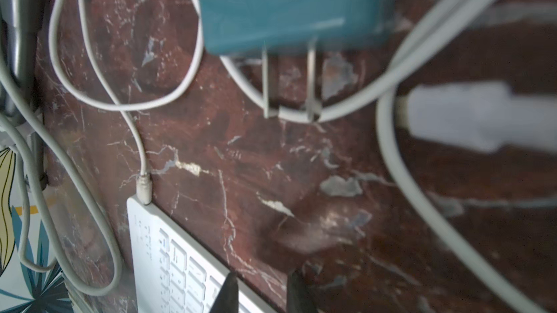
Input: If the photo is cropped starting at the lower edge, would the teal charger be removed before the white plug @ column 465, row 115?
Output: No.
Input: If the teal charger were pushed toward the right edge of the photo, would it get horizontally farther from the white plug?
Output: No.
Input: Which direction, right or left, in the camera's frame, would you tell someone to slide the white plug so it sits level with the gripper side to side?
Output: Left.
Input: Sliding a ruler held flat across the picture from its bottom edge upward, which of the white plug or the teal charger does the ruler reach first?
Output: The white plug.
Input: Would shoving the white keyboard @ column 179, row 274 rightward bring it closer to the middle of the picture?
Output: Yes.
